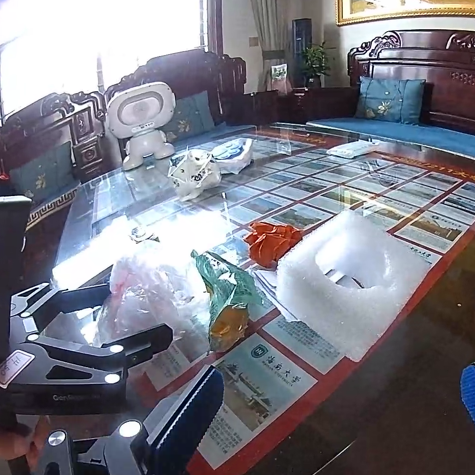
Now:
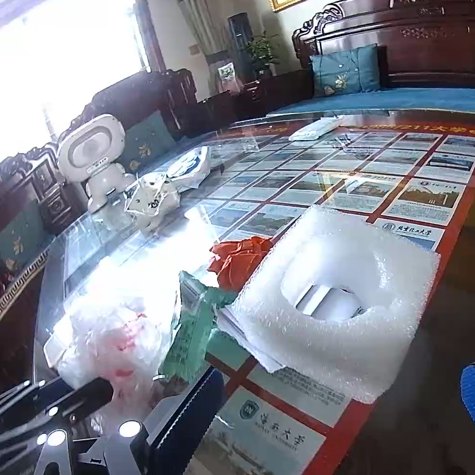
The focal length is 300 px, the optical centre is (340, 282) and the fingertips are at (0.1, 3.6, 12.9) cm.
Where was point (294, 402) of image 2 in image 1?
[297, 351]
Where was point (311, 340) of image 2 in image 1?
[331, 294]
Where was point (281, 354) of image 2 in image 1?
[302, 307]
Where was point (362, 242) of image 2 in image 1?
[377, 244]
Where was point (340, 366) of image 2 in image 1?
[345, 322]
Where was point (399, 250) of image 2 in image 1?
[405, 255]
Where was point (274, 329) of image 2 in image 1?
[304, 283]
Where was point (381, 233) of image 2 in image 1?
[393, 240]
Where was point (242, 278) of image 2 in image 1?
[270, 254]
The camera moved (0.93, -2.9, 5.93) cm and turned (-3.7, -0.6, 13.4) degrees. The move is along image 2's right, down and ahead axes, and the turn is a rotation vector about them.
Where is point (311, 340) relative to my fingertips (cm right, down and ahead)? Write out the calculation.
Match in image 1: (331, 294)
Lens distortion: small
Corrected for the turn = (331, 294) rotated by (3.7, 0.6, -13.4) degrees = (335, 276)
Shift in y = 276 − 340 = -64 px
Pixels from centre = 276 − 282 = -6 px
Depth = (focal length × move down − pixels from centre × move ahead) ÷ shift = (300 × (-2.9) − (-6) × 5.93) ÷ (-64) = (-870 − (-35.58)) ÷ (-64) = -834.42 ÷ (-64) = 13.0 cm
Right of the camera = (x − centre x) × depth ÷ focal length = (311 − 340) × 13.0 ÷ 300 = -1.3 cm
Down from the camera = (y − centre y) × depth ÷ focal length = (340 − 282) × 13.0 ÷ 300 = 2.5 cm
Offset = (right, down, depth) − fingertips = (-1.3, 2.5, 13.0) − (0.1, 3.6, 12.9) = (-1.4, -1.1, 0.1) cm
Between the fingers? maybe
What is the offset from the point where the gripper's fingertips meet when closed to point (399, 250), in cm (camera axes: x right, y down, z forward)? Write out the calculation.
Match in image 1: (405, 255)
Lens distortion: small
Corrected for the turn = (405, 255) rotated by (3.7, 0.6, -13.4) degrees = (399, 220)
Shift in y = 220 − 250 = -30 px
Pixels from centre = 220 − 282 = -62 px
Depth = (focal length × move down − pixels from centre × move ahead) ÷ shift = (300 × (-2.9) − (-62) × 5.93) ÷ (-30) = (-870 − (-367.66)) ÷ (-30) = -502.34 ÷ (-30) = 16.7 cm
Right of the camera = (x − centre x) × depth ÷ focal length = (399 − 340) × 16.7 ÷ 300 = 3.3 cm
Down from the camera = (y − centre y) × depth ÷ focal length = (250 − 282) × 16.7 ÷ 300 = -1.8 cm
Offset = (right, down, depth) − fingertips = (3.3, -1.8, 16.7) − (0.1, 3.6, 12.9) = (3.2, -5.4, 3.8) cm
Between the fingers? no
